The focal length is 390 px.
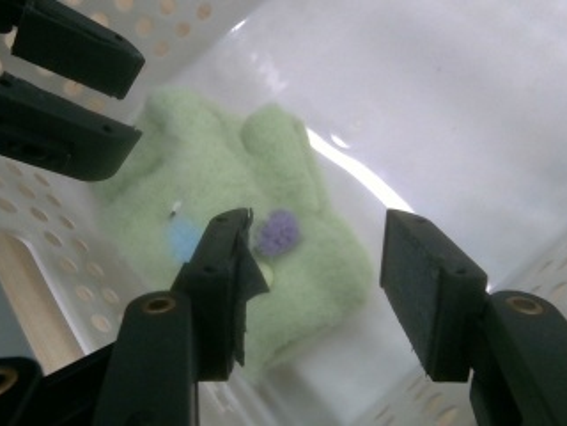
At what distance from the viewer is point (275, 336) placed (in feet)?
0.433

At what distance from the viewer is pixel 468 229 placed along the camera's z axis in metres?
0.161

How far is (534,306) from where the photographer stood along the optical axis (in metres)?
0.067

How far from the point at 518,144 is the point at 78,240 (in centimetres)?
20.4

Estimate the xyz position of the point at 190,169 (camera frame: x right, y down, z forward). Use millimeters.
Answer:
(-32, -15, 133)

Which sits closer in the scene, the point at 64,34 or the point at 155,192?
the point at 64,34

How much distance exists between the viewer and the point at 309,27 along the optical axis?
0.679 ft

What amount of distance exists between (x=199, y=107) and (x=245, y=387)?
0.117m

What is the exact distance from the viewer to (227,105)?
206 millimetres

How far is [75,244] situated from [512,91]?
0.211 metres

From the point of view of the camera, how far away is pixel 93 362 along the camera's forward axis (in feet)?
0.203

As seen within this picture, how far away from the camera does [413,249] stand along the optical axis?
8.4 cm

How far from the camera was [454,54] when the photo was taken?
0.601 ft

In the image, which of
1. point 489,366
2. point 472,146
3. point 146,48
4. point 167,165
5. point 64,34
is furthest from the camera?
point 146,48

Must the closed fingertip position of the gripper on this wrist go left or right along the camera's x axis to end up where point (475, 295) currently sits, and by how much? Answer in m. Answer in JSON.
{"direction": "right", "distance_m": 0.027}

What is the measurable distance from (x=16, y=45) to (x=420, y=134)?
0.157 meters

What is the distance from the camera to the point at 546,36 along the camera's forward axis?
0.575ft

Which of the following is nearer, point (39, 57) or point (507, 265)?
point (39, 57)

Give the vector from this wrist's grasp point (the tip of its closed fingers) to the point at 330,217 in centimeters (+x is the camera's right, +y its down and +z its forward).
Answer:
(1.0, -0.7, 3.7)

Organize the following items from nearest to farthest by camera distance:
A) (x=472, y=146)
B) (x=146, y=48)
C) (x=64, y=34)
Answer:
(x=64, y=34) < (x=472, y=146) < (x=146, y=48)

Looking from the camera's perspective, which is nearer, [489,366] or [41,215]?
[489,366]

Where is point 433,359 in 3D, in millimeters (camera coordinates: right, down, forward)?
(29, 28, 74)

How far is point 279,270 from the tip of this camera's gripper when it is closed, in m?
0.030

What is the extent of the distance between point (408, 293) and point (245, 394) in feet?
0.354

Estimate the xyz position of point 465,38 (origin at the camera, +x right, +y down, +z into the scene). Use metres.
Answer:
(0.087, -0.084, 0.184)

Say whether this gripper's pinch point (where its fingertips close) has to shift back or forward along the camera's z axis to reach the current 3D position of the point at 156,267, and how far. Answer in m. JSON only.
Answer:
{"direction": "forward", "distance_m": 0.020}

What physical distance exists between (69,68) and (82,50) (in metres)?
0.010
